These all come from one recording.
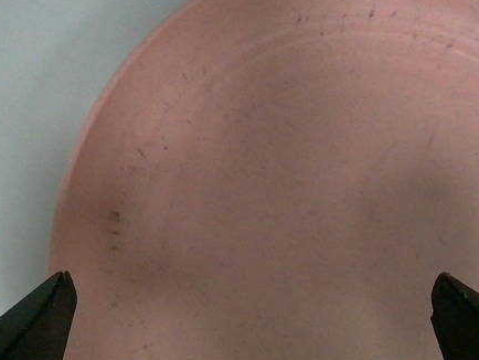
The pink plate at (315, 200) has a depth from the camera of 7 inches.
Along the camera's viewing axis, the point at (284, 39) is 7 inches out.
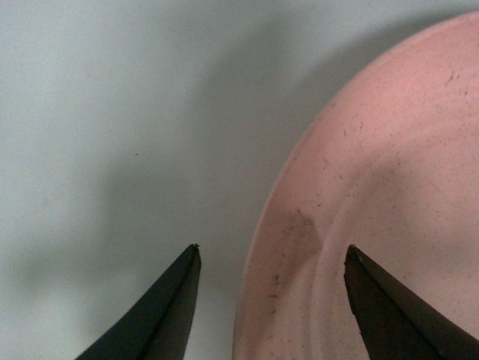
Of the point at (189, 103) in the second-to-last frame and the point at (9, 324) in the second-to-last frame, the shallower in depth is the point at (9, 324) in the second-to-last frame.
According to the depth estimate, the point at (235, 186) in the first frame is 6 inches from the camera.
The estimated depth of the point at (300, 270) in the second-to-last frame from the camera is 6 inches.
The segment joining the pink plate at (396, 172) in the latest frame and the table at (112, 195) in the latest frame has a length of 4 inches.
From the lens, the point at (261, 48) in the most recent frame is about 5 inches away.
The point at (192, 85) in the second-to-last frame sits 6 inches from the camera.
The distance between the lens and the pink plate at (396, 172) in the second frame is 5 inches.
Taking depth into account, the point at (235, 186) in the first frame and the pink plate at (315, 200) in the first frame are 1 inch apart.
